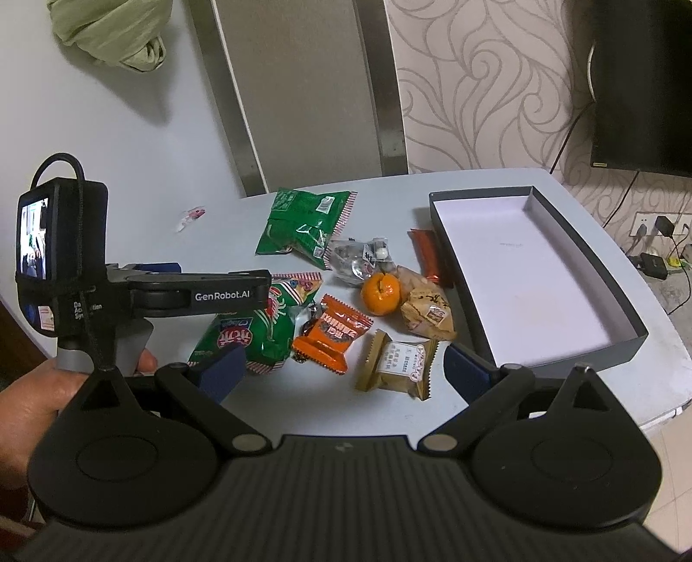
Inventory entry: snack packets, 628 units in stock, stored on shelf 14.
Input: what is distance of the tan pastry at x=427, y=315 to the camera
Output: From the viewpoint of this photo, the tan pastry at x=427, y=315 is 28.6cm away.
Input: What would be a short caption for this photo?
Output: Snacks and an empty tray on a table
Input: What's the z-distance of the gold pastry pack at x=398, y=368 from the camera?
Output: The distance from the camera to the gold pastry pack at x=398, y=368 is 26.0cm.
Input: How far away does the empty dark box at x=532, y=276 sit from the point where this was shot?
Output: The empty dark box at x=532, y=276 appears at a camera distance of 34.1cm.
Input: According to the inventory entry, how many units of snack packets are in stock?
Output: There are 628 units of snack packets in stock.
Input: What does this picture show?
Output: A black gripper reaches over a white table holding several packaged snacks, a small orange fruit and an empty dark-rimmed tray, while a hand holds another device at the left.
